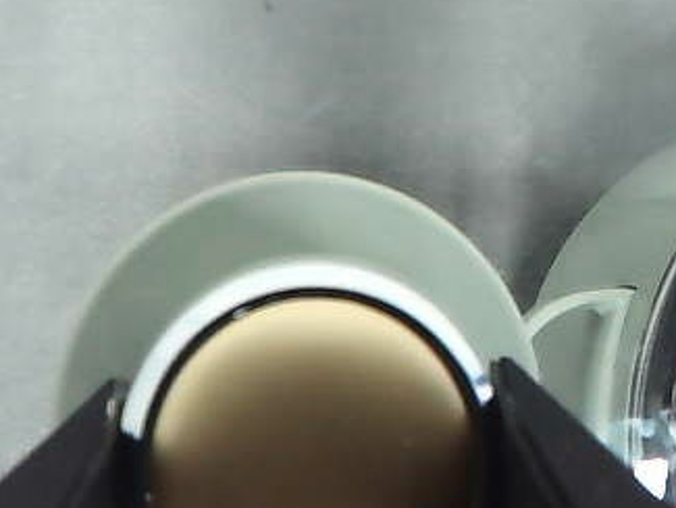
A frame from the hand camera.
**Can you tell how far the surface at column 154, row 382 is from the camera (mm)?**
It's roughly 105 mm from the lens.

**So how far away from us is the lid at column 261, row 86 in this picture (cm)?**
Around 42.1 cm.

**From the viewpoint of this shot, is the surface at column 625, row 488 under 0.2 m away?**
Yep.

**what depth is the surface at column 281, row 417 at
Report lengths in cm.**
10.5 cm from the camera.

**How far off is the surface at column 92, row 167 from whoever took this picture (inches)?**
Estimated at 16.3 in.

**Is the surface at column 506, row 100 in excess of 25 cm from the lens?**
Yep.

